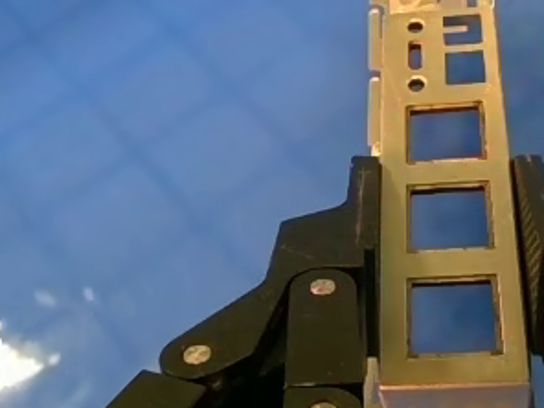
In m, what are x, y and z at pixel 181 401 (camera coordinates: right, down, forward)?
(-0.010, 0.024, 0.100)

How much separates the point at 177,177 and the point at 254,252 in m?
0.034

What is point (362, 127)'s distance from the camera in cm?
22.1

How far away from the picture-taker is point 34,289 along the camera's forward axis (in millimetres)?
215

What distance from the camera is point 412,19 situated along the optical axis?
19.1 cm

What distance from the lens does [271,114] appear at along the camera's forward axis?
231 mm

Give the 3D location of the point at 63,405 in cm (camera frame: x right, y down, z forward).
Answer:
(-4.7, 4.6, 19.5)

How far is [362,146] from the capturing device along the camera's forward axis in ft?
0.716

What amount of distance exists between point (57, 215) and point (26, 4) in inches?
3.54

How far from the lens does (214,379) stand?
10.6cm

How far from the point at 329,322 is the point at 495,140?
0.074 metres

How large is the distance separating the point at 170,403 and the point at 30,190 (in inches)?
5.76

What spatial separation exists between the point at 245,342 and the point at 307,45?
14.8 centimetres

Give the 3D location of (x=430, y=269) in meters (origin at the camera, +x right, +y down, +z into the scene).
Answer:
(0.031, 0.013, 0.153)

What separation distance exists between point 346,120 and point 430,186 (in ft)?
0.209

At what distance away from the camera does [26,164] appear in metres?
0.238

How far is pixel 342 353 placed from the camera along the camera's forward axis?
0.343ft

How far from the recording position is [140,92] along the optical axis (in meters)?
0.246
